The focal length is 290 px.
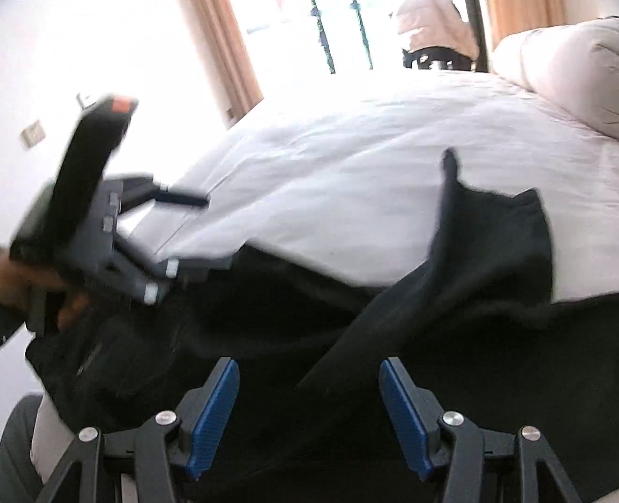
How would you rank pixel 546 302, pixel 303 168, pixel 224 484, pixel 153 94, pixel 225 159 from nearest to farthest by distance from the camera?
pixel 224 484, pixel 546 302, pixel 303 168, pixel 225 159, pixel 153 94

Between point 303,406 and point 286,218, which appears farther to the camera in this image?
point 286,218

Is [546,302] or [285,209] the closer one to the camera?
[546,302]

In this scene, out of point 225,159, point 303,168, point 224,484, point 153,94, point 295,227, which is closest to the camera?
point 224,484

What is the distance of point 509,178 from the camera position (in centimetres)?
34.2

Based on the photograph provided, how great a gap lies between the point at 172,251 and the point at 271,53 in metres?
2.677

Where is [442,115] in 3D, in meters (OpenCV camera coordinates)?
(0.311, -0.331, 0.579)

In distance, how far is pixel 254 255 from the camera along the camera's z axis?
0.253 m

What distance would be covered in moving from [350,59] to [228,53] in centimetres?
102.9

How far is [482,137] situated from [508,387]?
0.491 meters

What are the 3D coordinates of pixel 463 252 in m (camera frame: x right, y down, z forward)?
(0.138, -0.003, 0.234)

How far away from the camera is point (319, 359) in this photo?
0.188 m

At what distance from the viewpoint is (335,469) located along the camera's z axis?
140mm

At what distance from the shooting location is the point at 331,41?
2.009 meters

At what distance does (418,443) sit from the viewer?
61mm

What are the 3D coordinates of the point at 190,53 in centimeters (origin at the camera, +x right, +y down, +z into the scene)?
(-80.1, -140.1, 153.8)

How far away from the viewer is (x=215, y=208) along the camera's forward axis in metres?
0.423

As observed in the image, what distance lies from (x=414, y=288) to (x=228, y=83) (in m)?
2.295

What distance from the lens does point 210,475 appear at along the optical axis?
145 mm

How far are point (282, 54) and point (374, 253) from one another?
2734 millimetres

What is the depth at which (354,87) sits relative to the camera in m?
0.938

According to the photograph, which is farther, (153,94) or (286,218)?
(153,94)

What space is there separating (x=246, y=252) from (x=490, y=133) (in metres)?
0.536
